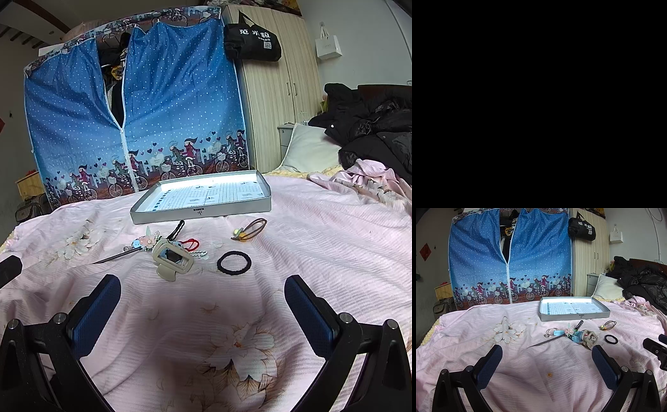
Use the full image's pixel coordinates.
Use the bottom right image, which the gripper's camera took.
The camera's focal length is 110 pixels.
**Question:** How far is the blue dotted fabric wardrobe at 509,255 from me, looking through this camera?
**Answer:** Roughly 103.2 cm.

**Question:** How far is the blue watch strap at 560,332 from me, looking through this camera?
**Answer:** Roughly 38.1 cm.

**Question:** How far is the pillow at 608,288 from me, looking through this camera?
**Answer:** Roughly 87.0 cm.

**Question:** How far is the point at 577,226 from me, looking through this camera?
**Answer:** Roughly 93.6 cm.

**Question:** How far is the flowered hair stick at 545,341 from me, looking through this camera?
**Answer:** Roughly 33.8 cm.

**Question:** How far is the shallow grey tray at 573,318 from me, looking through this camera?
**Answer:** Roughly 45.8 cm.

